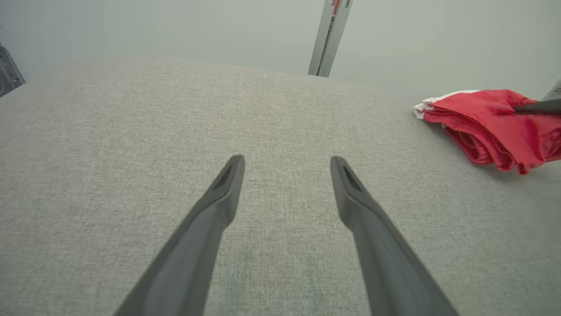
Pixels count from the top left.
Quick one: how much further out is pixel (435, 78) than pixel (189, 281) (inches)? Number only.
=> 28.2
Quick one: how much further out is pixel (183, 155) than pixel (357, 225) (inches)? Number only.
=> 5.0
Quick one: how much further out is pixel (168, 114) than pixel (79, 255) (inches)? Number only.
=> 4.4
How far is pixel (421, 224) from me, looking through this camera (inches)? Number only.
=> 7.5
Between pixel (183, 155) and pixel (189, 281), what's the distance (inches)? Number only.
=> 6.4
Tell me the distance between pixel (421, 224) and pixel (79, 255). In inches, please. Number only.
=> 10.4
